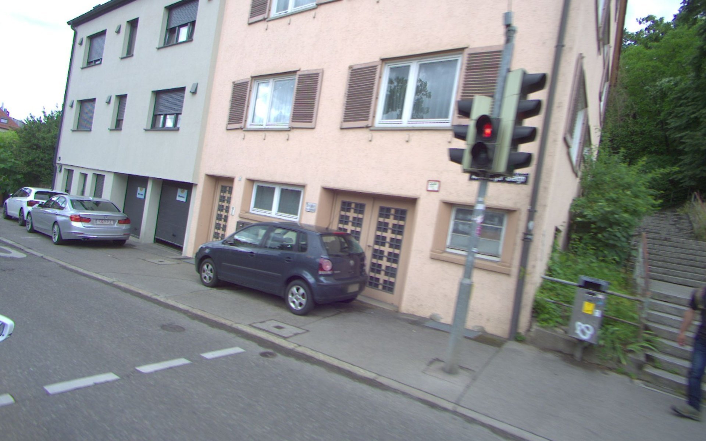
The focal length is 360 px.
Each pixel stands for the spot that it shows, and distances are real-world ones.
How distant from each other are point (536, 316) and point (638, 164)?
21.1 feet

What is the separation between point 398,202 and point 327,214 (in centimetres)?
181

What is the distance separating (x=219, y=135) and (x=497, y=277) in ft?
28.4

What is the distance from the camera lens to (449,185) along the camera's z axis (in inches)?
261

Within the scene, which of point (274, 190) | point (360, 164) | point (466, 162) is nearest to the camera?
point (466, 162)

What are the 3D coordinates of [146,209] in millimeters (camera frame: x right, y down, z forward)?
(-7452, -710, 12979)

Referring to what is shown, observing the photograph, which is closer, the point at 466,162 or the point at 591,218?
the point at 466,162

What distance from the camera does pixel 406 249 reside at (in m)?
7.41

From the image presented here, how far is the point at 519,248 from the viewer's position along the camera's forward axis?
591cm

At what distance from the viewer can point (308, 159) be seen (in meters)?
8.66

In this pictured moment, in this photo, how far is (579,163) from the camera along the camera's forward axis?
820cm

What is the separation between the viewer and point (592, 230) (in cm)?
863

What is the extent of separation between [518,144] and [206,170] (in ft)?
30.8

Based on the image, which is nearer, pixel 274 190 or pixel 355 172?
pixel 355 172

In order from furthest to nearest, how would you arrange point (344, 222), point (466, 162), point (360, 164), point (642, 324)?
point (344, 222), point (360, 164), point (642, 324), point (466, 162)

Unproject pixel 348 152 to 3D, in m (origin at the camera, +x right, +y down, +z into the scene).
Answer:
(-0.14, -1.66, 8.01)

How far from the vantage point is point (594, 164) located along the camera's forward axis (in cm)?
996

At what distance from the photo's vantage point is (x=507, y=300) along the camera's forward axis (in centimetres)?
594

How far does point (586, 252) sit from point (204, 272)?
834 centimetres

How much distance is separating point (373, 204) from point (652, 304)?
4.99 m

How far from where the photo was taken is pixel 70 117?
17.4 metres

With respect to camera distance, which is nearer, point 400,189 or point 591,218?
point 400,189

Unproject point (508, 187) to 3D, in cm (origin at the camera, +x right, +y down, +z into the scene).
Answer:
(257, -68, 607)
